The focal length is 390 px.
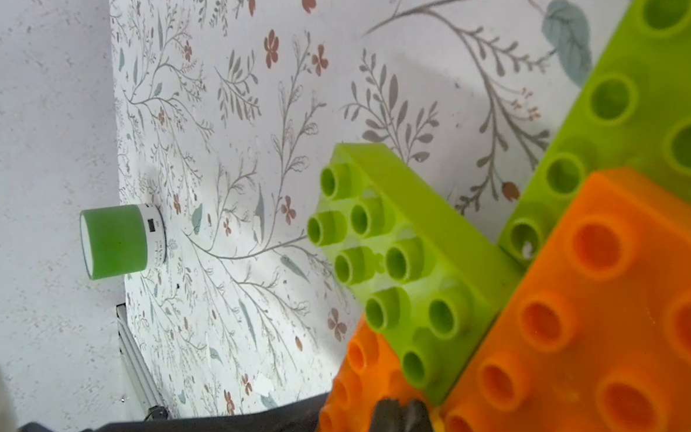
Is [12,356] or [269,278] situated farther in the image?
[12,356]

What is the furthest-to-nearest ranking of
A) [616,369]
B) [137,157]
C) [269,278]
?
1. [137,157]
2. [269,278]
3. [616,369]

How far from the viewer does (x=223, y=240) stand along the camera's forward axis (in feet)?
0.98

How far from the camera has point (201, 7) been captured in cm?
28.0

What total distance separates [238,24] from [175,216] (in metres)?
0.20

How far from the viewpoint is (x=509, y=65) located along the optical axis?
0.348ft

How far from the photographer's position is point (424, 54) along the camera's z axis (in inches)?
5.14

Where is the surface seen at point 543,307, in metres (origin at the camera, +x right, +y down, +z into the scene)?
(0.035, 0.015, 0.066)

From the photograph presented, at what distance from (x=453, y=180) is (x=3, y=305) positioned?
2.303ft

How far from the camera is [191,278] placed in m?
0.37

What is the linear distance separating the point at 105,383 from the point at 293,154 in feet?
2.29

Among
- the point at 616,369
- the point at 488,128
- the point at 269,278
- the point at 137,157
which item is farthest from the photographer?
the point at 137,157

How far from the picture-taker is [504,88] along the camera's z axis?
0.355 ft

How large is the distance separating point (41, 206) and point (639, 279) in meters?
0.70

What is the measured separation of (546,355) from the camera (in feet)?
0.22

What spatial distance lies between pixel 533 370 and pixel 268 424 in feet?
0.35

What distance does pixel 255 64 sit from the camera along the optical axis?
0.23 metres

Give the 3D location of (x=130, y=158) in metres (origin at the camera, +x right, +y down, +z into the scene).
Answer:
(-0.246, -0.064, 0.501)

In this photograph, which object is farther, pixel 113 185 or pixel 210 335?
pixel 113 185

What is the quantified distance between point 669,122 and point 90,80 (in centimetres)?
65.9

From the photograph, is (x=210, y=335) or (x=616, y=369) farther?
(x=210, y=335)

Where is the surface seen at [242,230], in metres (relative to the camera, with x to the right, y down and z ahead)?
(-0.065, 0.008, 0.269)

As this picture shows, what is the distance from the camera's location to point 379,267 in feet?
0.34
